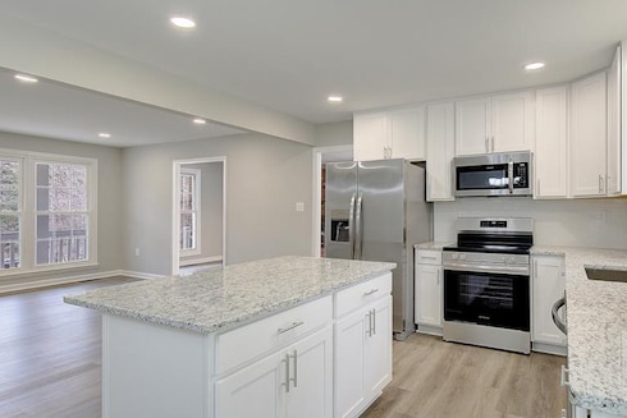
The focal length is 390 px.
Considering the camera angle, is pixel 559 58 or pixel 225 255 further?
pixel 225 255

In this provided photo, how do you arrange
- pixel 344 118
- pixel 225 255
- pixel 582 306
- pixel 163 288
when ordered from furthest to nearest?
pixel 225 255, pixel 344 118, pixel 163 288, pixel 582 306

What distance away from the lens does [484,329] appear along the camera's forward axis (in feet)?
11.4

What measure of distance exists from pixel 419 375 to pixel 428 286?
3.45ft

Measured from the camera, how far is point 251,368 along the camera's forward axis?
60.5 inches

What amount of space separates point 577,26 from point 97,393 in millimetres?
4051

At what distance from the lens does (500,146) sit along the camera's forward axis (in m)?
3.66

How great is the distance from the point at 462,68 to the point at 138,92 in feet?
8.62

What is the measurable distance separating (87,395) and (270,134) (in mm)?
2963

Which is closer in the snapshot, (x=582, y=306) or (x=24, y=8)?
(x=582, y=306)

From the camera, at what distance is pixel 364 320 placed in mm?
2296

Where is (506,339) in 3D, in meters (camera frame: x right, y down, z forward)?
(1.74, 1.17, 3.38)

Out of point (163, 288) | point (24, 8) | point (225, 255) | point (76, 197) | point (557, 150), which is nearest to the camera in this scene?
point (163, 288)

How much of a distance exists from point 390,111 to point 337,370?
3.09 m

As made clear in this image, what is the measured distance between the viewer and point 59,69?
2.73 meters

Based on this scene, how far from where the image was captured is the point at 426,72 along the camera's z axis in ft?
10.5

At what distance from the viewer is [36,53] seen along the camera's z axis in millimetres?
2634

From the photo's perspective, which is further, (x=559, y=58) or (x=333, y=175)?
(x=333, y=175)

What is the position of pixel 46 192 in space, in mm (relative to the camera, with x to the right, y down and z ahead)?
(-4410, -287, 6979)

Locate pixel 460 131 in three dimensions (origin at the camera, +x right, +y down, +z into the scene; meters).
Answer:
(1.52, -0.81, 3.89)

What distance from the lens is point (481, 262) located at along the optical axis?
346cm

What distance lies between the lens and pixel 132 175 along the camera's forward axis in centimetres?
770

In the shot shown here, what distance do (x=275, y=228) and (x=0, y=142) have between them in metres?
4.41
